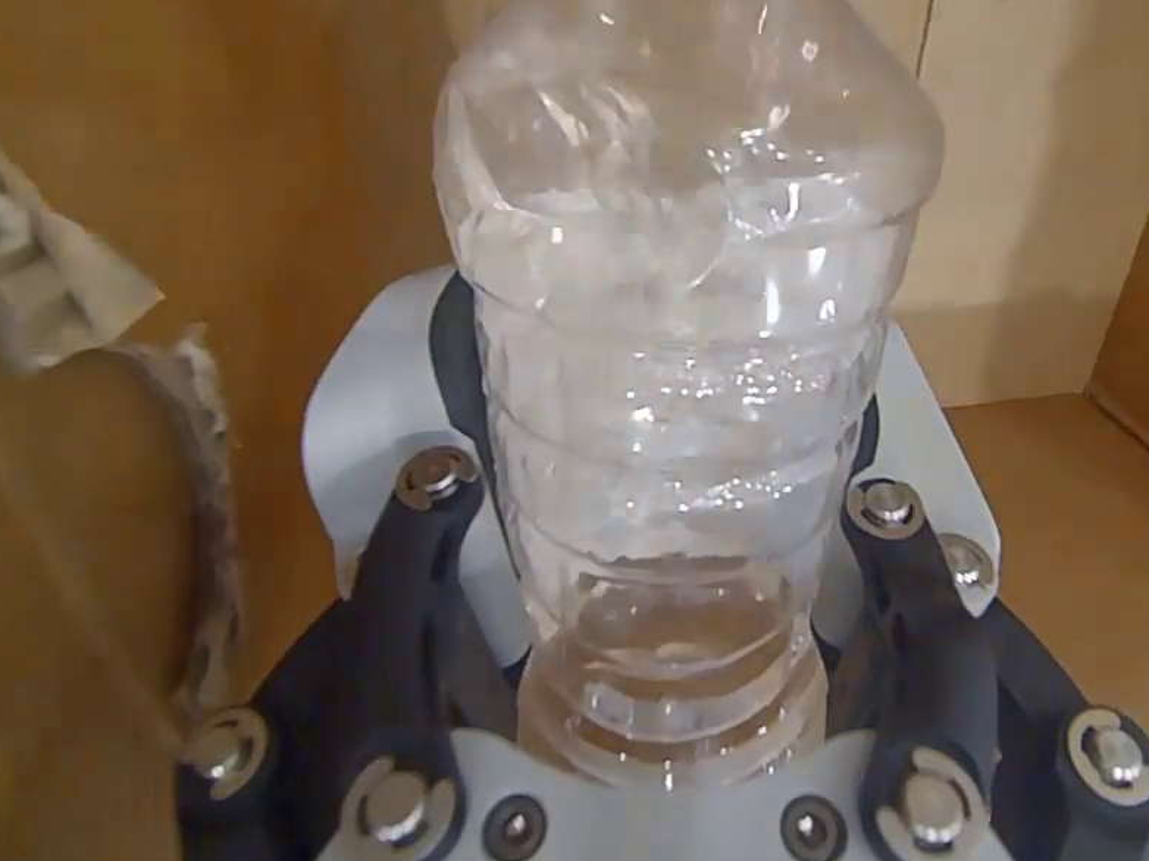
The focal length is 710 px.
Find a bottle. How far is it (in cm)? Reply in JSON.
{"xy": [686, 168], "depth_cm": 7.0}
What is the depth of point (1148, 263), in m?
0.27
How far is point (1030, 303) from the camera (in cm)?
28.5
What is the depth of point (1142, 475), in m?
0.26
